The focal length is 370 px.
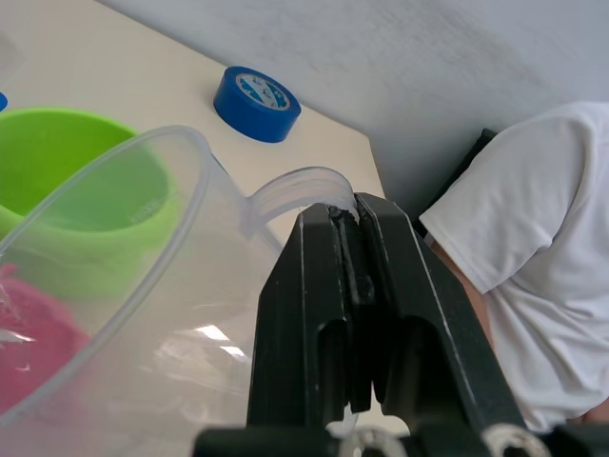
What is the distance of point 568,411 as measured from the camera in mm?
627

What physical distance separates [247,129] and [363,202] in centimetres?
42.9

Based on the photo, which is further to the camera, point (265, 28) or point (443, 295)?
point (265, 28)

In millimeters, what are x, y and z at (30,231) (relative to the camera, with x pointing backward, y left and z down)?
(-176, 132, 3)

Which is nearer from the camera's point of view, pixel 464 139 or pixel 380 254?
pixel 380 254

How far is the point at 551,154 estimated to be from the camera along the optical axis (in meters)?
0.523

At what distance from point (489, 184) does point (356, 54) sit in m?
0.300

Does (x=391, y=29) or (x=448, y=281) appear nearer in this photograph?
(x=448, y=281)

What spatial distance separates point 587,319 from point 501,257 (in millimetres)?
202

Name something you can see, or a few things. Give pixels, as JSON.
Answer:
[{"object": "clear cup", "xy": [125, 286]}]

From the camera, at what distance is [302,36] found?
58.8 cm

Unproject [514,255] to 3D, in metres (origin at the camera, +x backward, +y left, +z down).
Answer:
(-0.540, -0.304, 0.044)

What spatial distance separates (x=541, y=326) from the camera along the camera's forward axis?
586 millimetres

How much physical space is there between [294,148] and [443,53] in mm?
331

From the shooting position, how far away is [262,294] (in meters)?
0.064

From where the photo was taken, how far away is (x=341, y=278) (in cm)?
6.4

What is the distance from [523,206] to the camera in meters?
0.530

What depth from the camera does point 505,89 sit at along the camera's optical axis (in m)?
0.696
